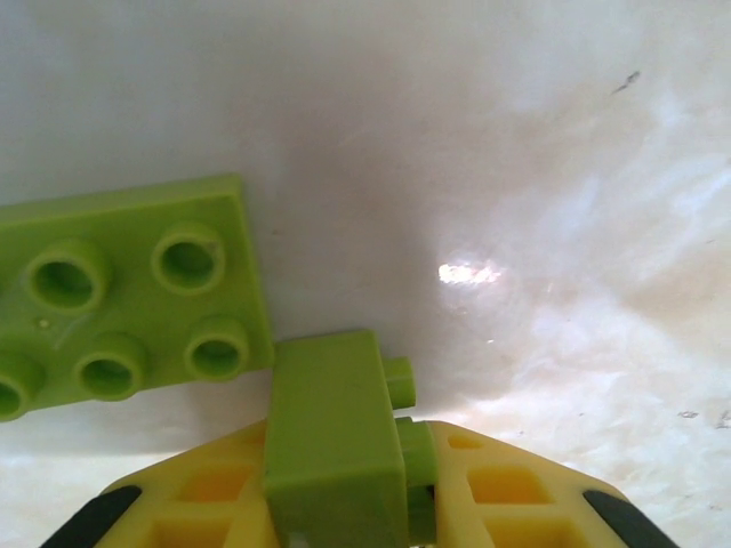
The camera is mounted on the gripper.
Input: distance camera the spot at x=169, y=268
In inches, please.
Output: That's 2.6 inches.
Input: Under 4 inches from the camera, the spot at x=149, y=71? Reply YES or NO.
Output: YES
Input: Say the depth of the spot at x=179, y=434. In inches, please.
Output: Estimated at 3.6 inches.
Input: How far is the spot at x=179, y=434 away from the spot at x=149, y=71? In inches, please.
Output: Approximately 2.7 inches.
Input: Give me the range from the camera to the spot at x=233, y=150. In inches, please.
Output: Close to 2.7 inches.
